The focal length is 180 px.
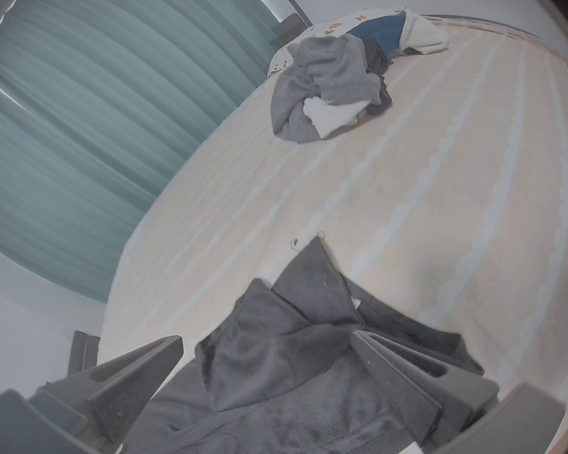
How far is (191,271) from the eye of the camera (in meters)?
0.323

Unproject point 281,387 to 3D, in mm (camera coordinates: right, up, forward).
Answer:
(1, -136, 124)

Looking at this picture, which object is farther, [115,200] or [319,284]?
[115,200]

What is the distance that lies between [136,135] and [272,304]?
5.011ft

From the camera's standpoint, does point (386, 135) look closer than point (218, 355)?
No

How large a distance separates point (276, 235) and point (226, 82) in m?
1.431

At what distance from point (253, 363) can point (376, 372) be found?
0.131 m

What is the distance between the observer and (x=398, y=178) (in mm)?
187

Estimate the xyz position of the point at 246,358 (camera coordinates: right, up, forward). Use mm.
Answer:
(-35, -132, 155)

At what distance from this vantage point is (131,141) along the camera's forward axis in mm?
1014

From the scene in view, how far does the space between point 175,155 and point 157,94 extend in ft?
1.547

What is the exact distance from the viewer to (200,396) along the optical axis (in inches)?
6.08

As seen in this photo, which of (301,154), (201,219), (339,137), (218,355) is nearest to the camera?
(218,355)

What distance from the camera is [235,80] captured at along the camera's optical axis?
113.7cm

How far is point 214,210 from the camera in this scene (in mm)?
393

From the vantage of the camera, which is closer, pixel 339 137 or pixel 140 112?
pixel 339 137

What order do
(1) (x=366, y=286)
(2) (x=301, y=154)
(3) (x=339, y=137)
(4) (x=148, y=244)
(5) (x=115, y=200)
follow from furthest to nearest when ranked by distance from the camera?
(5) (x=115, y=200)
(4) (x=148, y=244)
(2) (x=301, y=154)
(3) (x=339, y=137)
(1) (x=366, y=286)

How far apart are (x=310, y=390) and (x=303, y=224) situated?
0.575 ft

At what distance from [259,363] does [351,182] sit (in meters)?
0.224

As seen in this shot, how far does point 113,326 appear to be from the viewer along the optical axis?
0.488 m

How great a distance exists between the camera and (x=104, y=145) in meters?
0.915

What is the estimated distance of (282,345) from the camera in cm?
14.7

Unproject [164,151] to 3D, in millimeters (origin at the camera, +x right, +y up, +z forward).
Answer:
(-881, 592, 1174)
